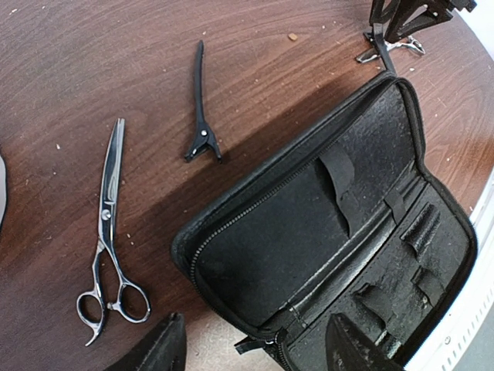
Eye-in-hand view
1. What direction should the gripper shift laterally to get closer to the scissors at (106, 223)?
left
2. Would advancing the gripper 3.5 centimeters along its pointing direction carry the fingertips beyond the point level with the scissors at (106, 223)?
No
3. Direction check: does moving the zip case at (336, 254) to the scissors at (106, 223) mean going left or right in the image?
left
4. moving the gripper 4 centimeters forward: do the fingertips end up past the zip case at (336, 254)?
No
